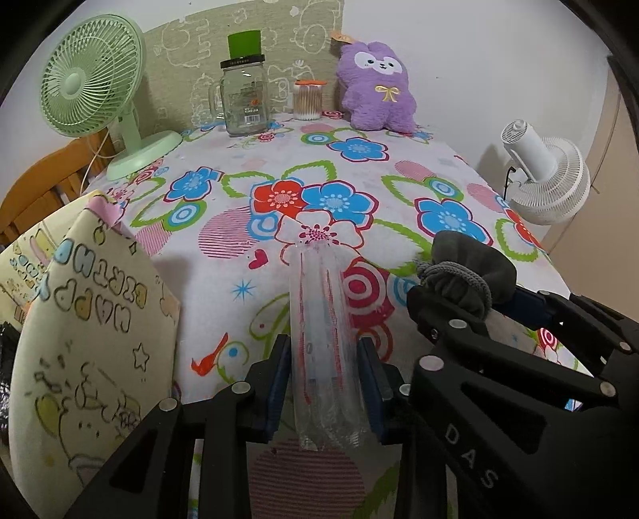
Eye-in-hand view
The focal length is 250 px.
**Question:** Which is nearer to us in this shot, the spot at pixel x=360, y=264 or the spot at pixel x=306, y=93?
Options: the spot at pixel x=360, y=264 | the spot at pixel x=306, y=93
**Answer:** the spot at pixel x=360, y=264

**Question:** Answer this for the image: the spot at pixel x=402, y=175 closer to the camera than the spot at pixel x=319, y=363?
Options: Yes | No
**Answer:** No

**Question:** Check which of the spot at pixel x=331, y=451 and the spot at pixel x=179, y=281 is farther from the camera.
Options: the spot at pixel x=331, y=451 | the spot at pixel x=179, y=281
**Answer:** the spot at pixel x=179, y=281

**Question:** Please tell me the depth of the spot at pixel x=365, y=466 as seen from the camera.
Options: 25.1 cm | 9.3 cm | 5.7 cm | 15.3 cm
**Answer:** 9.3 cm

**Question:** Roughly how far is the spot at pixel x=179, y=281 from the spot at pixel x=319, y=363 in the actual scene?
Options: 12.3 cm | 24.5 cm
**Answer:** 12.3 cm

